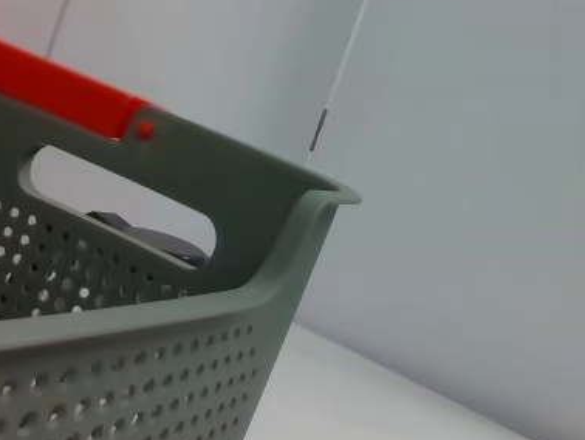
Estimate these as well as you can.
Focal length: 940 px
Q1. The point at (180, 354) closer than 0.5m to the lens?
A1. yes

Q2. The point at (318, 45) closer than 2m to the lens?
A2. yes

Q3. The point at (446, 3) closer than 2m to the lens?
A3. yes

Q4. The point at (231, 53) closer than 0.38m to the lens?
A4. no

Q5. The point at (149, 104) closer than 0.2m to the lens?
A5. no

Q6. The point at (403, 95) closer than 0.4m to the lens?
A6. no

